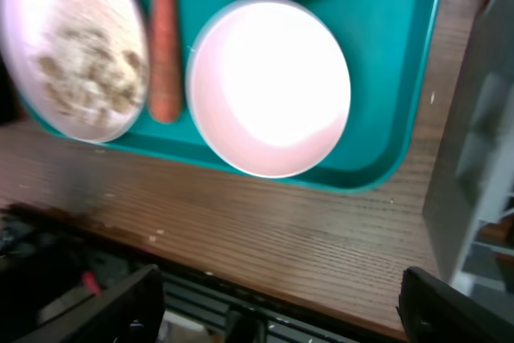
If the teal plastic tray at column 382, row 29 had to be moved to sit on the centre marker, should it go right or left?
Left
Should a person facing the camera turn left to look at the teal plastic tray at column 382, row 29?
Yes
